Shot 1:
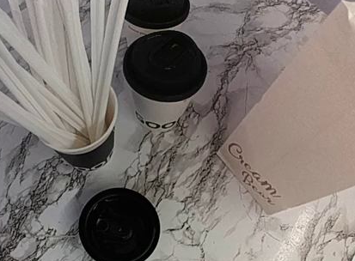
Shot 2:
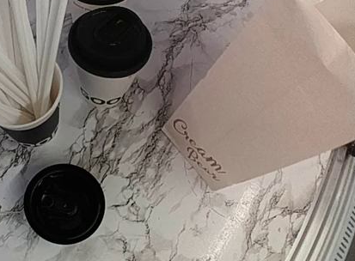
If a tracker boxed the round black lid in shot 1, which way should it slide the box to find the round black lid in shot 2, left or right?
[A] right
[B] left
B

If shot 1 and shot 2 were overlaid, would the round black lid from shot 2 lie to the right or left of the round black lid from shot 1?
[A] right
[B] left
B

